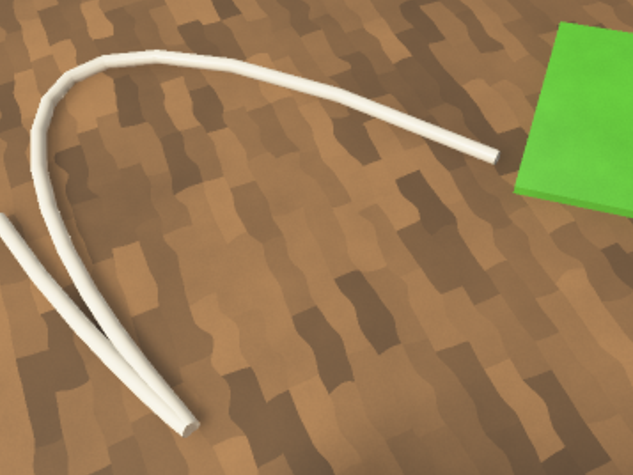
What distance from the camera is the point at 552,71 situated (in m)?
0.287

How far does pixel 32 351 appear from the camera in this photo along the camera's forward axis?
23.5 cm

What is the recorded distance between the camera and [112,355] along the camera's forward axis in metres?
0.224

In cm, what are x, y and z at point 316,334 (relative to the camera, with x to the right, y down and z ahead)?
(0.0, 3.3, 22.6)

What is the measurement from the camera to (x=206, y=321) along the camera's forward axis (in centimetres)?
23.4

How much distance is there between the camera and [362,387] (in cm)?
21.1

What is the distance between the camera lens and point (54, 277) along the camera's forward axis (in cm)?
25.4

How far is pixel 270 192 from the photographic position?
26.8 cm

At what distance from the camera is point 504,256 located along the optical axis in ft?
0.774

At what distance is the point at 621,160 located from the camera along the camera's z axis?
25.2cm
